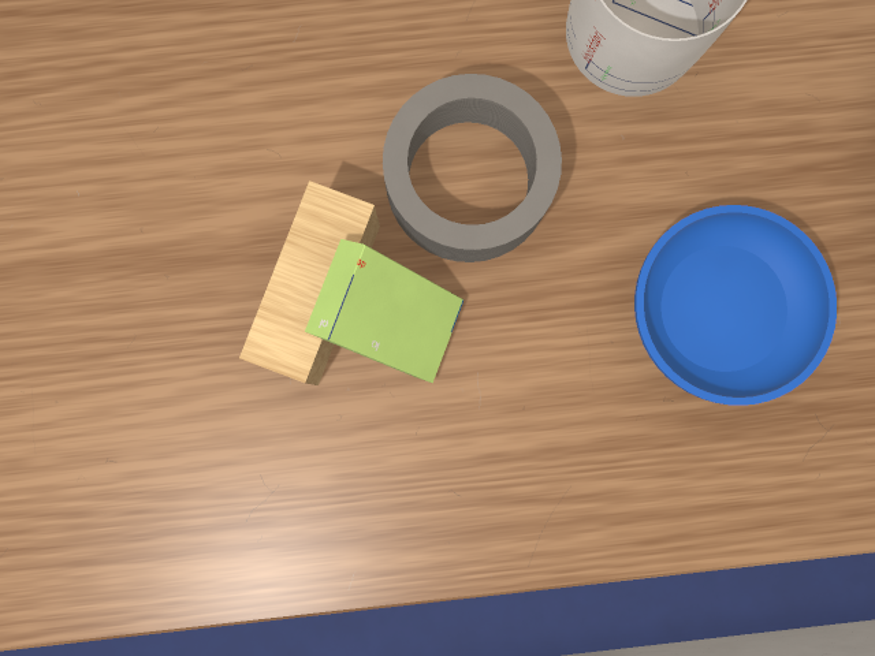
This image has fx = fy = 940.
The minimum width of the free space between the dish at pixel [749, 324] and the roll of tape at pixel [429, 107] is 6.7 cm.
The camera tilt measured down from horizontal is 85°.
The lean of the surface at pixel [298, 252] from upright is 90°.
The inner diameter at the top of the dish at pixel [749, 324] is 11.3 cm.
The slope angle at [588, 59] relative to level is 87°.
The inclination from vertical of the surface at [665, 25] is 90°.
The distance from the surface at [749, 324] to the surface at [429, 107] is 24.1 cm.
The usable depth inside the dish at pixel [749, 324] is 2.4 cm.
